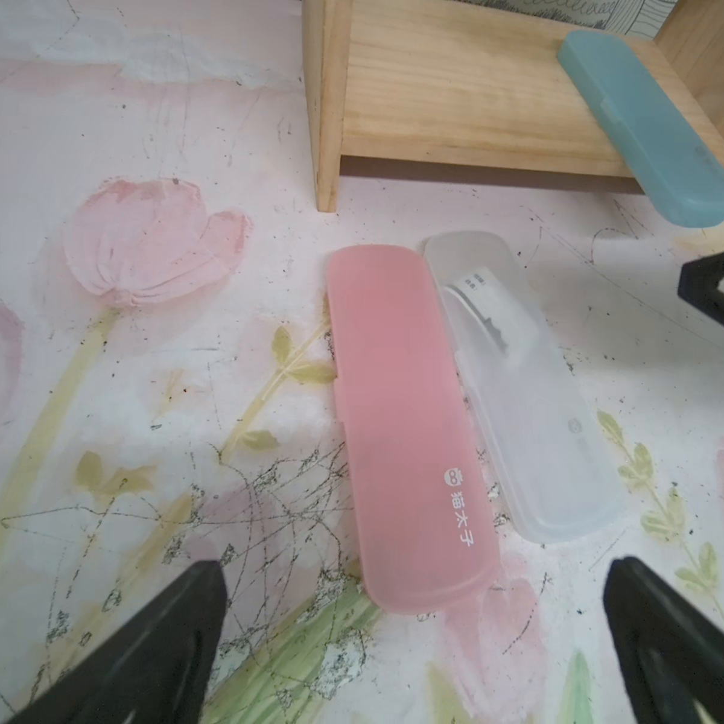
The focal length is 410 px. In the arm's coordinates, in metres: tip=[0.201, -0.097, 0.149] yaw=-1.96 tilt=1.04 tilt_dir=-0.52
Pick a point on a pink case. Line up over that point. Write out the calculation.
Pink case: pixel (429, 546)
Spot straight below the gripper: (359, 603)
Error right in the picture ≈ 0.032 m
Error up in the picture ≈ 0.023 m
Picture right, in the arm's axes = (cos(yaw), sin(yaw)) = (cos(-1.96), sin(-1.96)) = (-0.379, -0.925)
Picture up, in the arm's axes = (-sin(yaw), cos(yaw)) = (0.925, -0.379)
Move = error right × picture right + error up × picture up = 0.032 × (-0.379, -0.925) + 0.023 × (0.925, -0.379) = (0.009, -0.038) m
Target = tip + move = (0.201, -0.097) + (0.009, -0.038) = (0.210, -0.135) m
Length of the move = √(0.009² + (-0.038)²) = 0.039 m
Lined up to begin with (within 0.02 m)? 0.039 ≥ 0.02, so no
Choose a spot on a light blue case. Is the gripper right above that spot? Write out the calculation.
Light blue case: pixel (686, 182)
Spot straight below the gripper: (359, 603)
Error right in the picture ≈ 0.223 m
Error up in the picture ≈ 0.256 m
Picture right, in the arm's axes = (cos(yaw), sin(yaw)) = (cos(-1.96), sin(-1.96)) = (-0.379, -0.925)
Picture up, in the arm's axes = (-sin(yaw), cos(yaw)) = (0.925, -0.379)
Move = error right × picture right + error up × picture up = 0.223 × (-0.379, -0.925) + 0.256 × (0.925, -0.379) = (0.152, -0.303) m
Target = tip + move = (0.201, -0.097) + (0.152, -0.303) = (0.353, -0.400) m
Length of the move = √(0.152² + (-0.303)²) = 0.339 m
Lined up (within 0.02 m)? 0.339 ≥ 0.02, so no
